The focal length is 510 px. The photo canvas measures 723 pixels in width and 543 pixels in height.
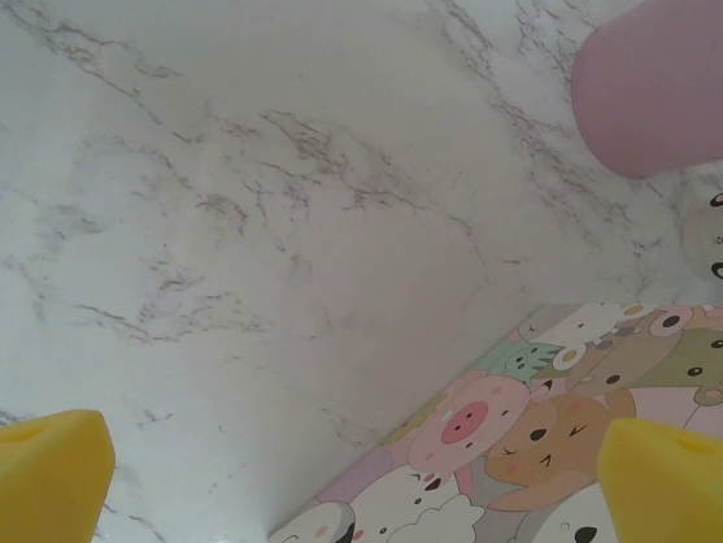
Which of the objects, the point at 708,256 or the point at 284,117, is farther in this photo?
the point at 708,256

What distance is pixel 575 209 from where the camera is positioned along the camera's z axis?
0.327 meters

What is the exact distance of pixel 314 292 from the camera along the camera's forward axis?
0.259 meters

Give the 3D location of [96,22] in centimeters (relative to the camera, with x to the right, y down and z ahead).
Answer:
(-11.8, -11.1, 22.5)

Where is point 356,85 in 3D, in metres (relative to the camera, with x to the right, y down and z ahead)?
(-0.003, -0.099, 0.272)

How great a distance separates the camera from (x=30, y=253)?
0.211 metres

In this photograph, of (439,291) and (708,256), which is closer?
(439,291)

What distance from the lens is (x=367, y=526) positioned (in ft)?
0.697

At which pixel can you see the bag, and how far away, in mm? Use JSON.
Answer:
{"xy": [561, 455], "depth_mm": 189}

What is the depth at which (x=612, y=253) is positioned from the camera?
33.8cm

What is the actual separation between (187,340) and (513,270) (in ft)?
0.624

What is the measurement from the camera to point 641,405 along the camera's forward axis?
19.0 centimetres

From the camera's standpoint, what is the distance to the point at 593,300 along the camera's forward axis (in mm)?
331

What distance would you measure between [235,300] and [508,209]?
17.0 cm

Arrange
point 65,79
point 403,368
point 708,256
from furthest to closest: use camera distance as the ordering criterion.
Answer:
point 708,256
point 403,368
point 65,79

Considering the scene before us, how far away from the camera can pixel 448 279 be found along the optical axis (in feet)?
0.949

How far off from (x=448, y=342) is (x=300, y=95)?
15.5 centimetres
